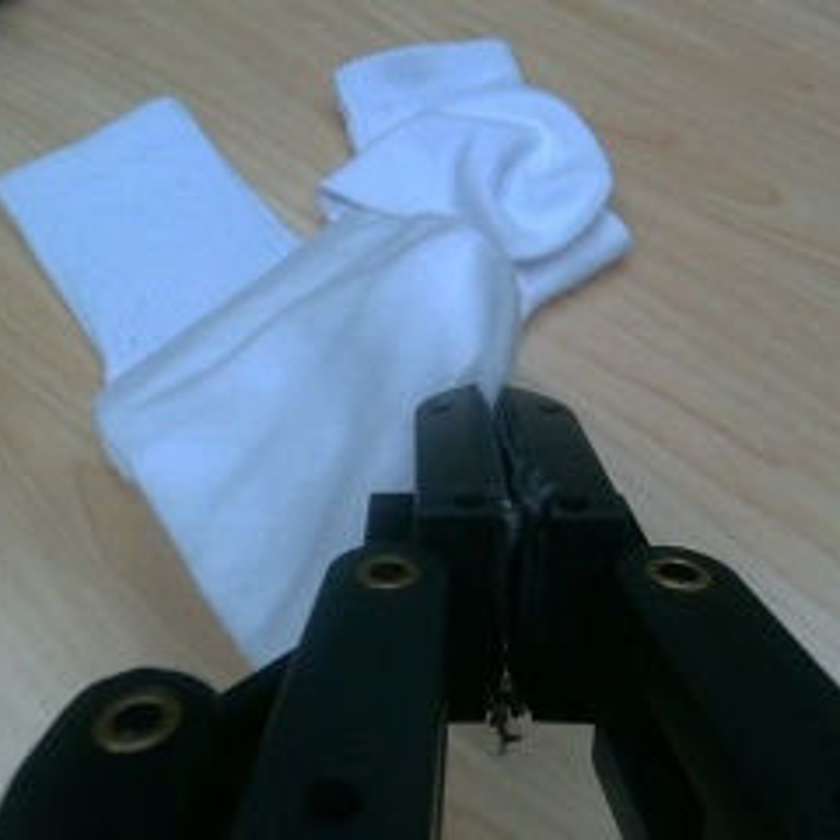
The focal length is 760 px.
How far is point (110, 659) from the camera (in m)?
0.185
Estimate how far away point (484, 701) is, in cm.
8.2
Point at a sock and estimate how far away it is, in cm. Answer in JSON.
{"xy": [148, 225], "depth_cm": 25.1}
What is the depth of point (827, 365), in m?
0.230
